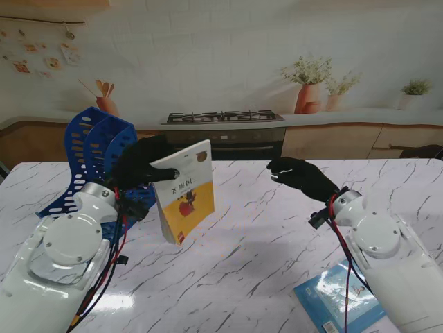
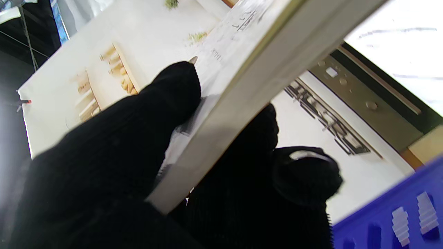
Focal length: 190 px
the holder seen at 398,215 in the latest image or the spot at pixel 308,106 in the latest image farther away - The spot at pixel 308,106 in the latest image
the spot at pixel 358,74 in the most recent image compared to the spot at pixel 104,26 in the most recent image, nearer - The spot at pixel 358,74 in the most recent image
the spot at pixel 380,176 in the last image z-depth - 43.4 cm
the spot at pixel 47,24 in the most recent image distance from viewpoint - 405.0 cm
